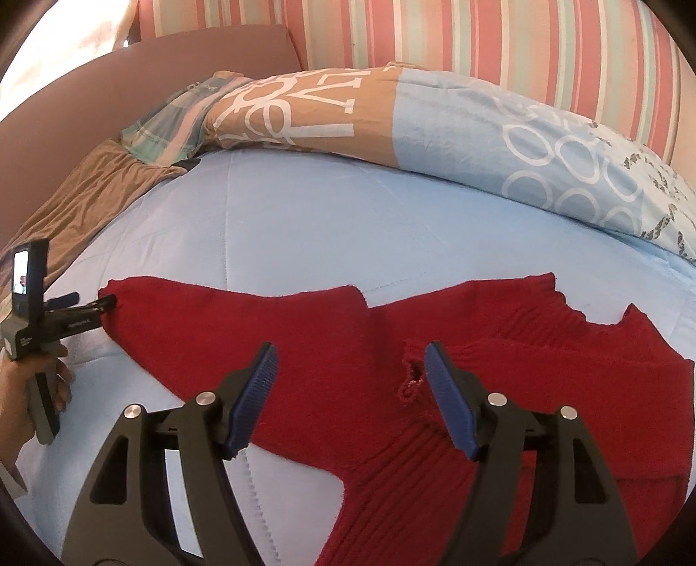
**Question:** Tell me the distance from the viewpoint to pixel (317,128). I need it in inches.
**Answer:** 17.9 in

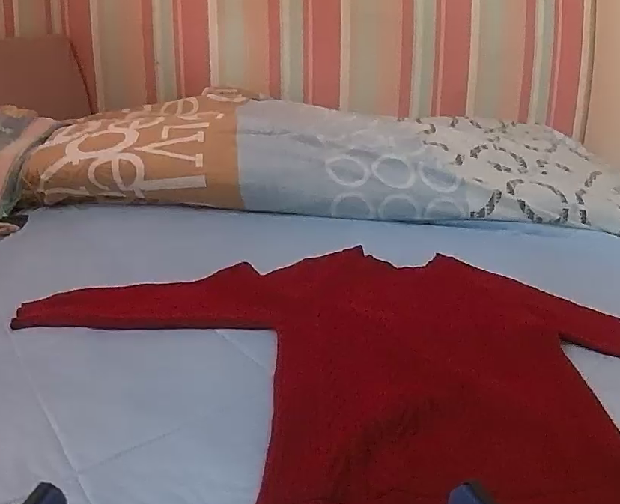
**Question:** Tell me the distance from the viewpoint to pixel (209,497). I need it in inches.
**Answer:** 13.6 in

